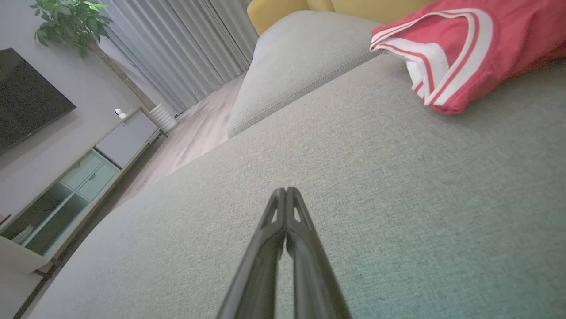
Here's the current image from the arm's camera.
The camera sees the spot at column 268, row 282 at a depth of 0.06 meters.
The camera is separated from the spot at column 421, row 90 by 0.20 meters.
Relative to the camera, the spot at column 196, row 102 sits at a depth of 3.84 meters.
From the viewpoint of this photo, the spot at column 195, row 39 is 3.23 meters away.
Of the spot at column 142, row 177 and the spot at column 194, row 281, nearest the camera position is the spot at column 194, row 281.
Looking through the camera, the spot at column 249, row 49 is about 3.32 meters away.
